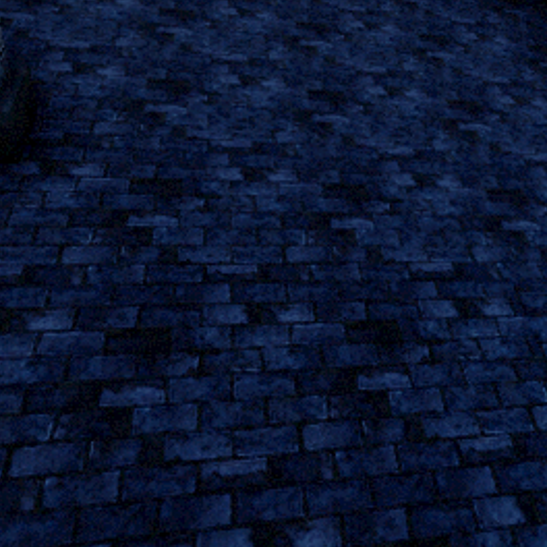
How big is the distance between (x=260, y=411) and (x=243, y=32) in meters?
4.76

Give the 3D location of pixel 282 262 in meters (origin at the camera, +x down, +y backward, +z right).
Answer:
(-0.10, -5.02, 0.10)

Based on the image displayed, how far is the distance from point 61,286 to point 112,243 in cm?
48

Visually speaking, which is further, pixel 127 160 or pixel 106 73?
pixel 106 73

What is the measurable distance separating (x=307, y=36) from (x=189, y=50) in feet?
4.53

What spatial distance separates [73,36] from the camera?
274 inches

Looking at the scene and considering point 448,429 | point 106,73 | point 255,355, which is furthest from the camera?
point 106,73

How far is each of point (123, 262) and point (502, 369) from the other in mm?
2723

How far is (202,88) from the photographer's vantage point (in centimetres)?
653

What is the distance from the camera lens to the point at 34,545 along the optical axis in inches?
144

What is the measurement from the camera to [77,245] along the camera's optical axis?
5.02 m

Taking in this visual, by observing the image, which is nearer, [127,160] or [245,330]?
[245,330]

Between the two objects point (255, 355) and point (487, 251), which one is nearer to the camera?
point (255, 355)

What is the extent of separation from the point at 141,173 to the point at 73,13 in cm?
275

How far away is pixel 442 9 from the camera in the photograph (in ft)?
27.6

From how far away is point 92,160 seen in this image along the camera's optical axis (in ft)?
18.6

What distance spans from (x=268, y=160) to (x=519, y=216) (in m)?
2.26

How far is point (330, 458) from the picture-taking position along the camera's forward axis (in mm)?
3973

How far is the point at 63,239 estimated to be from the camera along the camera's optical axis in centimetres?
505

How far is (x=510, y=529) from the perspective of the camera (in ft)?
12.1

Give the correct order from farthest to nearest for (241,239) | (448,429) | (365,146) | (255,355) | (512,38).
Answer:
(512,38)
(365,146)
(241,239)
(255,355)
(448,429)

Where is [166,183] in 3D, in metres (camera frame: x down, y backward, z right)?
(-0.74, -5.54, -0.80)

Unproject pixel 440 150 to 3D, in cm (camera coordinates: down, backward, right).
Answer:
(-120, -615, 161)
